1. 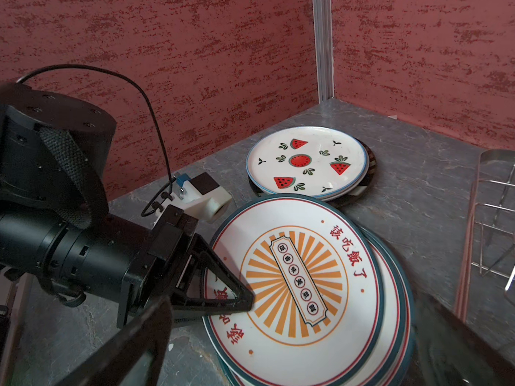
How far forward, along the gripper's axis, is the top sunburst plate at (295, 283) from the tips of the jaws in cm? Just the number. 11.3
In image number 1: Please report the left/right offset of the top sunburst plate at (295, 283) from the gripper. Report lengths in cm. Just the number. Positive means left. -0.9
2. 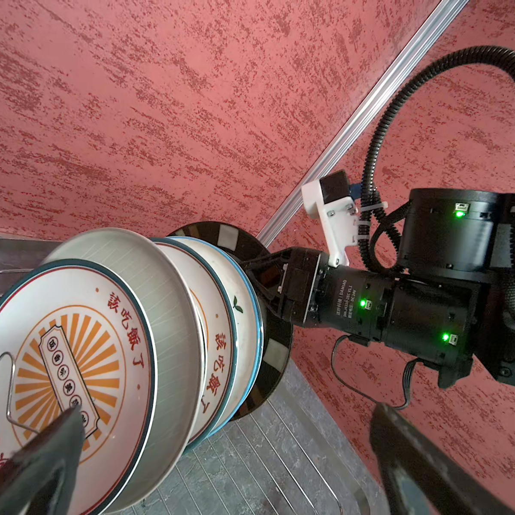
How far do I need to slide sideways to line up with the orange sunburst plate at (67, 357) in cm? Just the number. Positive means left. 12.6
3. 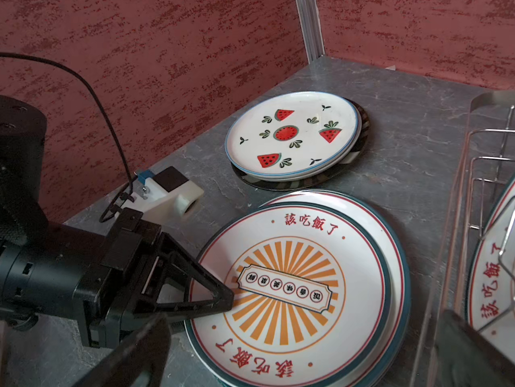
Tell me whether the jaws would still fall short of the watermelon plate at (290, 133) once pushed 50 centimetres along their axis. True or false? False.
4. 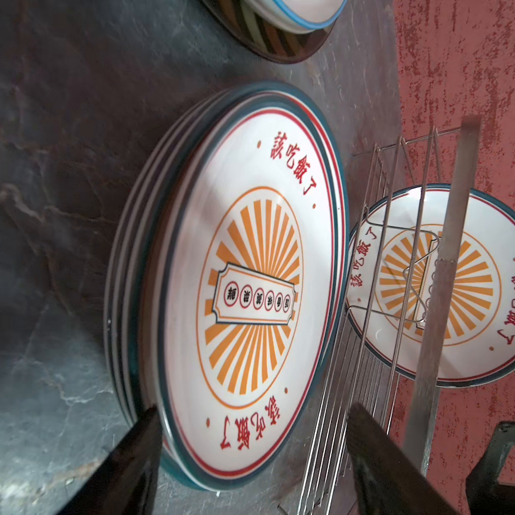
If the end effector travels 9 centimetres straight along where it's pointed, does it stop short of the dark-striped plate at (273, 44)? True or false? True.
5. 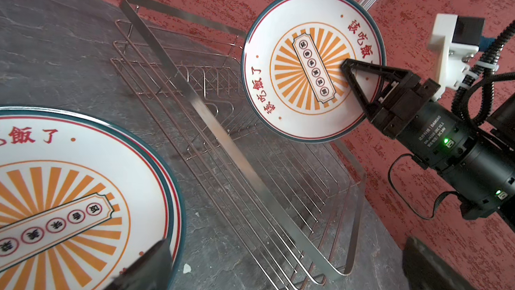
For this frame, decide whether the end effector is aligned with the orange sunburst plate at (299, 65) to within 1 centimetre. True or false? False.
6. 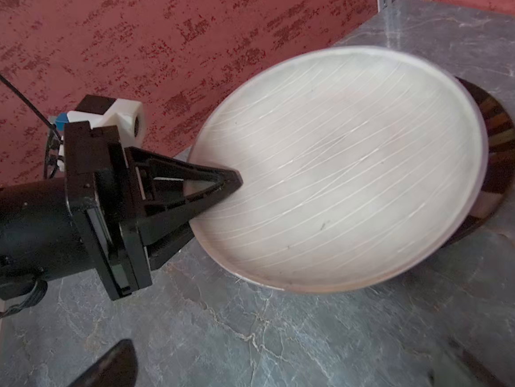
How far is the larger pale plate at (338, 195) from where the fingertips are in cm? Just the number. 12.1
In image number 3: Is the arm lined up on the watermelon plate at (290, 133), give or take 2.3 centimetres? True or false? False.
